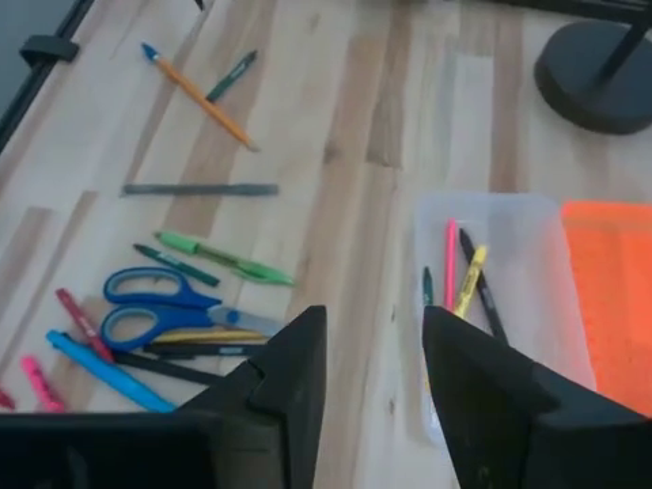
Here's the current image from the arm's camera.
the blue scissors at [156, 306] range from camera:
37.7 cm
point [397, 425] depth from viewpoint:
35.1 cm
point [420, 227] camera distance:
42.5 cm
